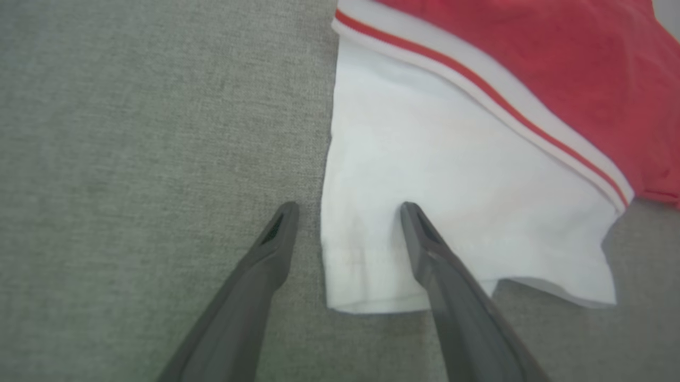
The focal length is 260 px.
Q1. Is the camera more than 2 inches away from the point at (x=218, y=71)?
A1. Yes

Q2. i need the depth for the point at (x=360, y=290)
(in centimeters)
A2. Roughly 8.7 centimeters from the viewpoint.

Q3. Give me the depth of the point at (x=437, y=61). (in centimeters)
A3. Around 10.9 centimeters.

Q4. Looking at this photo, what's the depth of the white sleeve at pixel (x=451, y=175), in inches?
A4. The camera is 4.2 inches from the white sleeve at pixel (x=451, y=175).

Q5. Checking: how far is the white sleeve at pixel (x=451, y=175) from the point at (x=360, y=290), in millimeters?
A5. Estimated: 58 millimeters.

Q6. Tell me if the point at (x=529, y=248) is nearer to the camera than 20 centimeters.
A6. Yes

